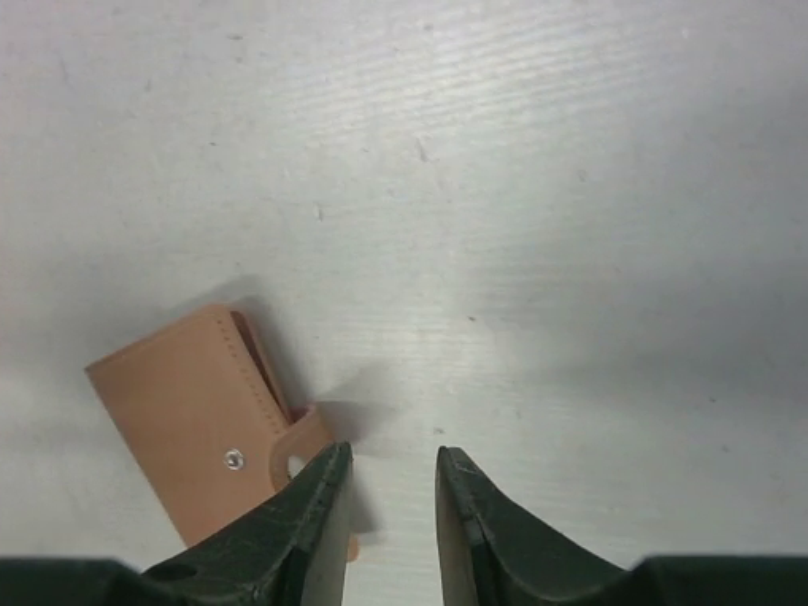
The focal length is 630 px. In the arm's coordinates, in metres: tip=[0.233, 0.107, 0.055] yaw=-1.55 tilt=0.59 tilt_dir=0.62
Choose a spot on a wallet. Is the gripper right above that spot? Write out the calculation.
Wallet: at (191, 395)
Spot straight below the gripper: (459, 373)
Offset right in the picture ≈ -0.090 m
Offset up in the picture ≈ -0.014 m
Picture right, in the arm's axes = (cos(yaw), sin(yaw)) = (cos(-1.55), sin(-1.55)) = (0.021, -1.000)
Picture up, in the arm's axes = (-sin(yaw), cos(yaw)) = (1.000, 0.021)
Move = offset right · picture right + offset up · picture up = -0.090 · (0.021, -1.000) + (-0.014) · (1.000, 0.021) = (-0.016, 0.090) m
Target = tip + move = (0.233, 0.107) + (-0.016, 0.090) = (0.217, 0.197) m
Length of the move = √((-0.016)² + 0.090²) = 0.091 m
Lined up (within 0.02 m)? 0.091 ≥ 0.02, so no
